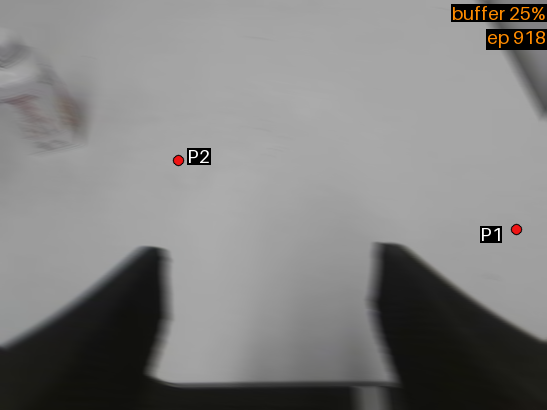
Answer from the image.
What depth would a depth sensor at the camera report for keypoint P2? Keypoint P2 sits about 447 millimeters away.
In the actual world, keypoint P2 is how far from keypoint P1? Looks like 338 millimeters.
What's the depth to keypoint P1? About 392 millimeters.
